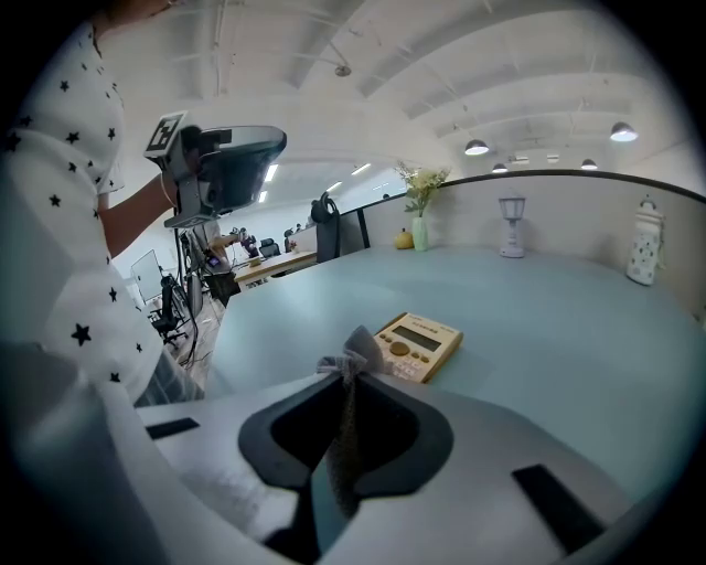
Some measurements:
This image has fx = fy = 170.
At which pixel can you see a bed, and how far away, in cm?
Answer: No bed in view, so I can't say.
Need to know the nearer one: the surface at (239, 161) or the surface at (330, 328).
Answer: Pretty sure it's the surface at (239, 161).
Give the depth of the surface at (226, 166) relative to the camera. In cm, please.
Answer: Close to 14.4 centimeters.
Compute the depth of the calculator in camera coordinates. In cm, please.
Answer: 15.4 centimeters or so.
